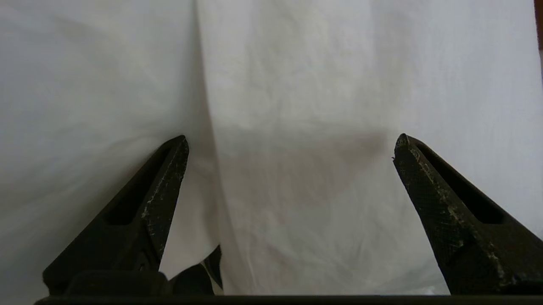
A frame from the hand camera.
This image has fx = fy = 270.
The depth of the point at (102, 236) is 69 mm.
The depth of the point at (441, 186) is 90 mm.
Looking through the camera, the point at (68, 265) is about 62 mm away.
The distance of the point at (68, 265) from the point at (122, 237) is about 12 mm.
Straight-line distance, the point at (102, 236) to the point at (114, 225): 4 mm.
